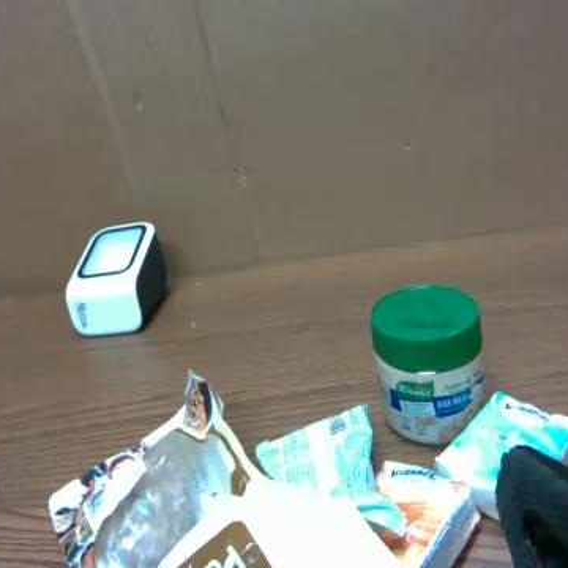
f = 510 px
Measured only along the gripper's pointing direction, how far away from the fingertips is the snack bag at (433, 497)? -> ~12 cm.
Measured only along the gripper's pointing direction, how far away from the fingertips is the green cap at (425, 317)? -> ~21 cm.
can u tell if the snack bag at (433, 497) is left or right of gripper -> Right.
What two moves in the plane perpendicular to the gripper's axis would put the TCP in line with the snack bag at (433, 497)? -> Right 9 cm and down 14 cm.
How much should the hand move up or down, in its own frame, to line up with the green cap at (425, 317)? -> Down 8 cm.
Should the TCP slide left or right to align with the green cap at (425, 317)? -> Right.
